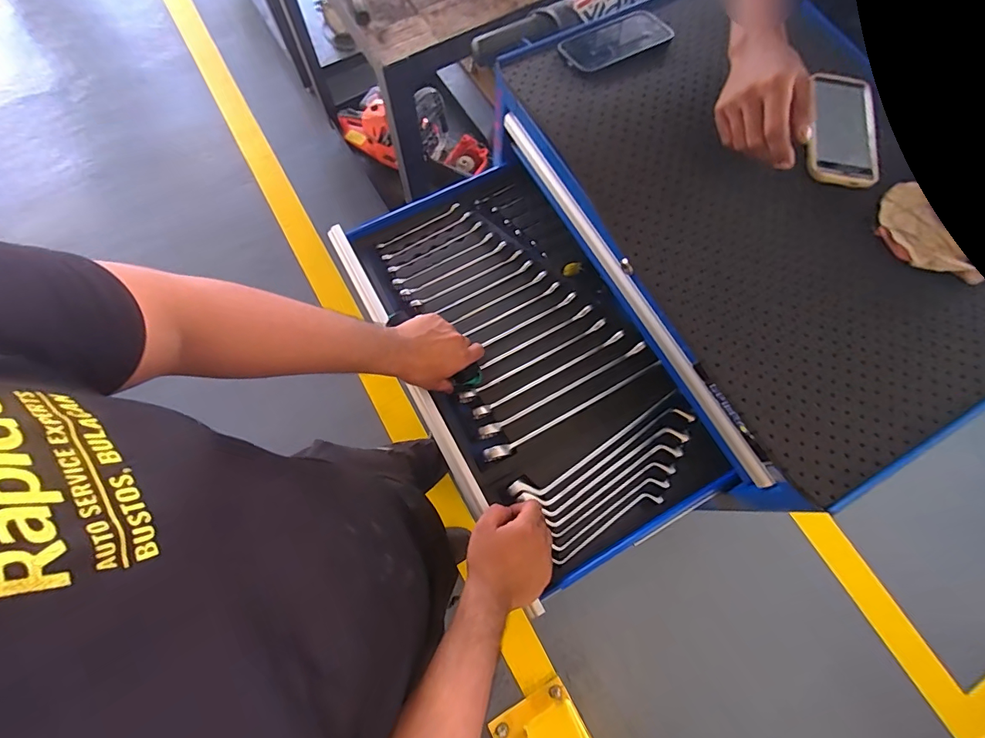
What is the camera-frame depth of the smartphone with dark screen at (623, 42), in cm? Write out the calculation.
Opposite edges: (565, 63), (664, 22)
Physical span across the line of sight ≈ 14.5 cm
Span in pixels = √((664 − 565)² + (63 − 22)²) = 107 px
Focal length ≈ 450 px
Distance = focal length × physical span ÷ span in pixels = 450 × 14.5 ÷ 107 = 61.0 cm
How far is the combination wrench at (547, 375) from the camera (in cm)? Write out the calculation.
Opposite edges: (490, 410), (623, 333)
Physical span across the line of sight ≈ 22.2 cm
Span in pixels = √((623 − 490)² + (410 − 333)²) = 154 px
Distance = focal length × physical span ÷ span in pixels = 450 × 22.2 ÷ 154 = 64.9 cm
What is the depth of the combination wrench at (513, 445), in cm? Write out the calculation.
Opposite edges: (483, 458), (662, 366)
Physical span across the line of sight ≈ 27.9 cm
Span in pixels = √((662 − 483)² + (458 − 366)²) = 201 px
Distance = focal length × physical span ÷ span in pixels = 450 × 27.9 ÷ 201 = 62.5 cm
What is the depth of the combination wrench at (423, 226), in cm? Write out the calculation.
Opposite edges: (378, 249), (460, 205)
Physical span across the line of sight ≈ 14.8 cm
Span in pixels = √((460 − 378)² + (249 − 205)²) = 93 px
Distance = focal length × physical span ÷ span in pixels = 450 × 14.8 ÷ 93 = 71.6 cm
